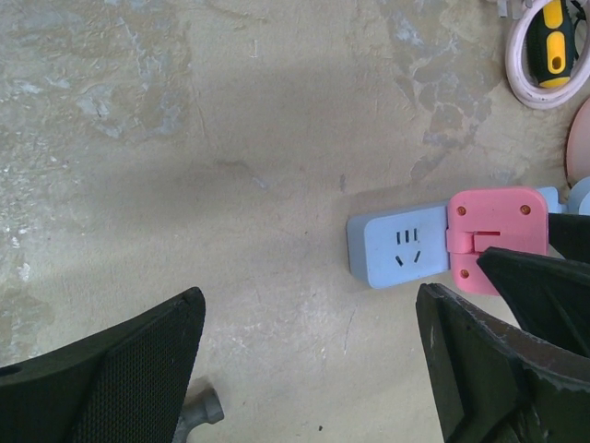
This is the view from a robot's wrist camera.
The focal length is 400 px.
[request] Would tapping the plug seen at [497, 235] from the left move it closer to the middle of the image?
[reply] no
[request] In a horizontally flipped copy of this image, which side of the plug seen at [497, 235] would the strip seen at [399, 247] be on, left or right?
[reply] right
